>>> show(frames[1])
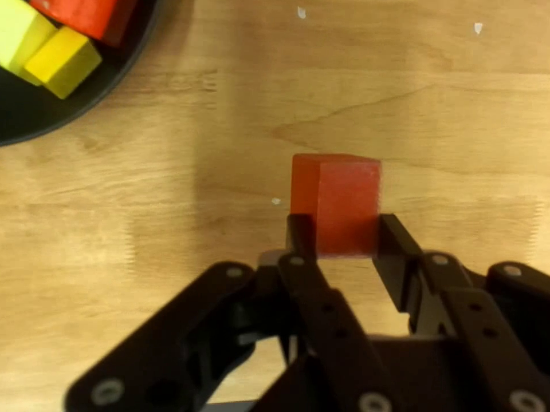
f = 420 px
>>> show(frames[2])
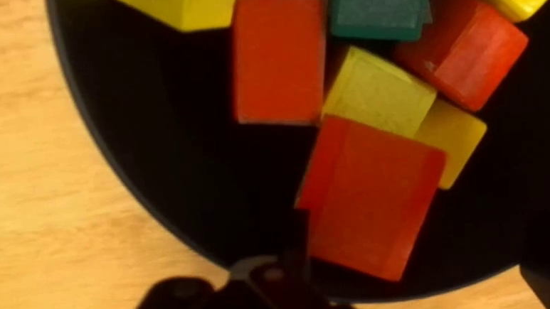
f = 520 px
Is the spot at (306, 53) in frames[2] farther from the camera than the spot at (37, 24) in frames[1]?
Nope.
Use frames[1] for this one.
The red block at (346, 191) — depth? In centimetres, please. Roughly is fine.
16
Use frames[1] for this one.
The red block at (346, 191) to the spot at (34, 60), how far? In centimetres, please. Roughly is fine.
15
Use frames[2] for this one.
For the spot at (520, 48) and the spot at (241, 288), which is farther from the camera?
spot at (520, 48)
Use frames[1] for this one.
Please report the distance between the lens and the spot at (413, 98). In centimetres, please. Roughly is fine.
25
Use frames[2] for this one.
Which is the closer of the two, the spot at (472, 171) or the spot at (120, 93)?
spot at (120, 93)
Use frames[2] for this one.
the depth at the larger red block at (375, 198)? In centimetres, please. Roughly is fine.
16
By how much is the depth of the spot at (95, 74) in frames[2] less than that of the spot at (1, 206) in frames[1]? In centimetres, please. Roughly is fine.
10
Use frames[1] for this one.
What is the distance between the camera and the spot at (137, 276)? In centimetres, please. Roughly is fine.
26
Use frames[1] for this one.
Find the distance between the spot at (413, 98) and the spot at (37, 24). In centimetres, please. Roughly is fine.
20
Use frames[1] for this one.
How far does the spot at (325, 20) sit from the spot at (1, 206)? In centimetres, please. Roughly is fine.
21
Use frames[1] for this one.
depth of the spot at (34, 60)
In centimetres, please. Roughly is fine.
18
